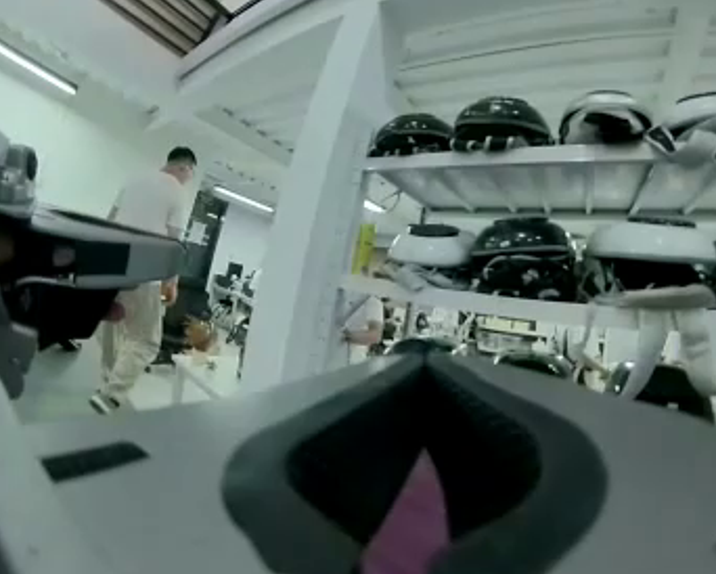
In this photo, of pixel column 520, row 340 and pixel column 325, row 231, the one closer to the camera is pixel column 325, row 231.
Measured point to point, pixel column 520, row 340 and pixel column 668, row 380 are 5.07 meters apart.
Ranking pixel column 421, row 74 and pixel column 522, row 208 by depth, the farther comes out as pixel column 421, row 74.
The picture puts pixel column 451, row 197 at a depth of 1.31 meters.
